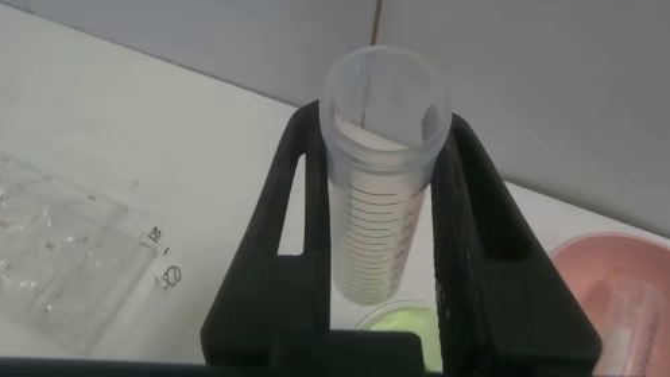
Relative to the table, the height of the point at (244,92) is 0 centimetres.
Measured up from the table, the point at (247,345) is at 26 centimetres.
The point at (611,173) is 5 centimetres above the table.
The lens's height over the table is 33 centimetres.
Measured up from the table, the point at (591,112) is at 10 centimetres.
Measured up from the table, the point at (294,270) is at 25 centimetres.
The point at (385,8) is 14 centimetres above the table.
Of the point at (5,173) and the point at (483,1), the point at (5,173) is lower.
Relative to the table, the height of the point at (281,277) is 26 centimetres.
